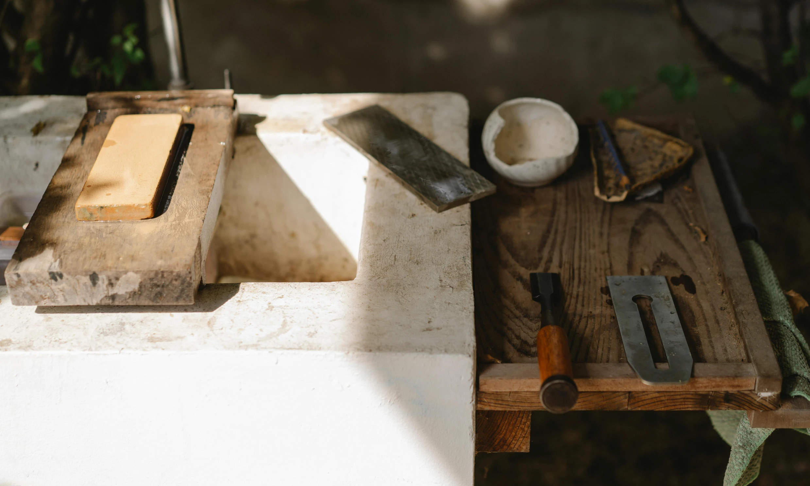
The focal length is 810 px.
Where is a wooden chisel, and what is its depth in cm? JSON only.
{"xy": [553, 347], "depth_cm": 77.8}
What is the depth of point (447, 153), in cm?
99.4
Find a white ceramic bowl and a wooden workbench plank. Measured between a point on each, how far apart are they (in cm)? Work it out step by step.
White ceramic bowl: at (530, 141), depth ~ 107.5 cm
Wooden workbench plank: at (635, 400), depth ~ 79.9 cm
Gap in the image plane ~ 29.7 cm
Depth gap = 107.5 - 79.9 = 27.6 cm
Straight-line distance = sqrt(gap in the image plane**2 + depth gap**2) = sqrt(29.7**2 + 27.6**2) = 40.5 cm
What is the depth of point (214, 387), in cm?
76.7
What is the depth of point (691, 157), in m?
1.036
